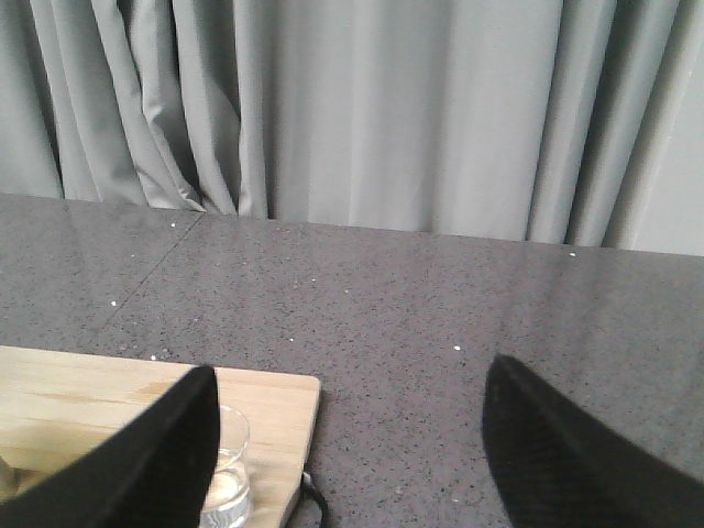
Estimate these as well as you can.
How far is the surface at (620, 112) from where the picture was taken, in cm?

63.3

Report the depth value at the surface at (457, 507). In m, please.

0.352

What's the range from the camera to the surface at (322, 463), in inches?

14.9

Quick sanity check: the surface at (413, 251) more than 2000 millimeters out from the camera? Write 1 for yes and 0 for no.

0

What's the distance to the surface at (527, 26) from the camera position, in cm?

58.7

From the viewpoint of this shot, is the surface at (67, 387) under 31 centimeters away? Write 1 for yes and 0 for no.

0

